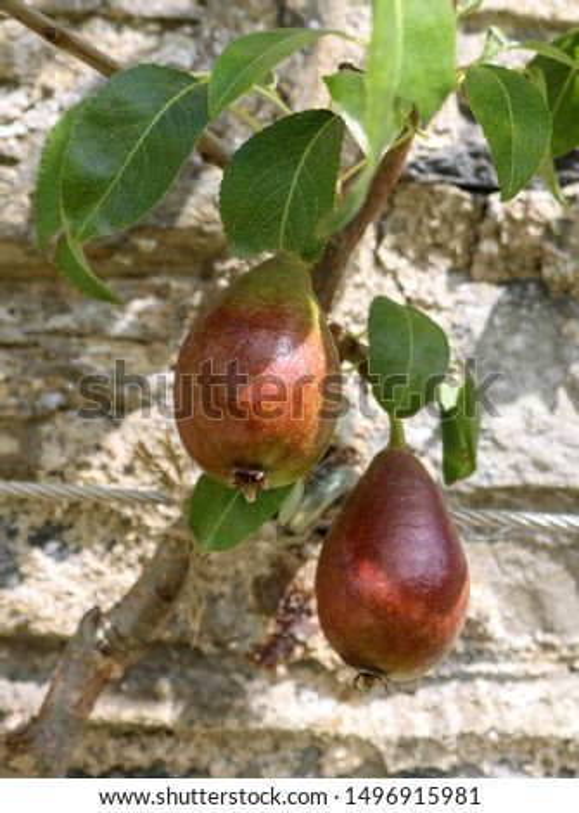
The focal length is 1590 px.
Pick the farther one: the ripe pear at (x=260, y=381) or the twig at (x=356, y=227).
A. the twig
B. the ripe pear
A. the twig
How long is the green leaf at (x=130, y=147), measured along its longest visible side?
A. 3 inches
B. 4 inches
A. 3 inches
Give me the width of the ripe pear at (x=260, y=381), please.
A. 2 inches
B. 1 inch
A. 2 inches
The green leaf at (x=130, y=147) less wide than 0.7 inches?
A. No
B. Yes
A. No
